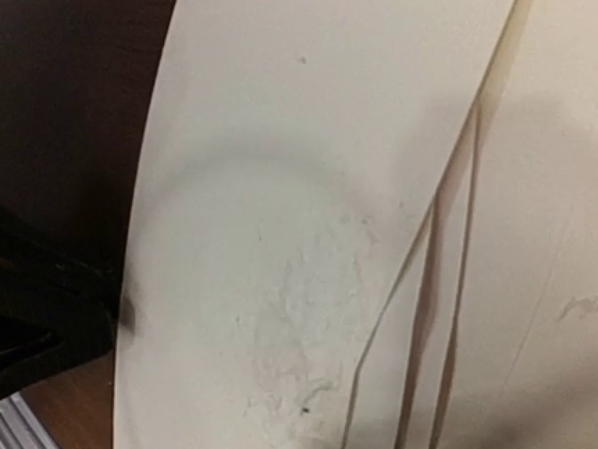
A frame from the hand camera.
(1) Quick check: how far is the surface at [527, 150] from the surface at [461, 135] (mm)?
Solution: About 13 mm.
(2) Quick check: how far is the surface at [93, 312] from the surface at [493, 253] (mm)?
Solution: About 107 mm.
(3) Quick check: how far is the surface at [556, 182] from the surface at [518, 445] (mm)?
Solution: About 51 mm.
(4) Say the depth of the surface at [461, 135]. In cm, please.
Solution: Approximately 8.2 cm.
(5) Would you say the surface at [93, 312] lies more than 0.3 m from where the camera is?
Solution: no
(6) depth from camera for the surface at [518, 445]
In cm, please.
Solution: The surface at [518, 445] sits about 7.8 cm away.
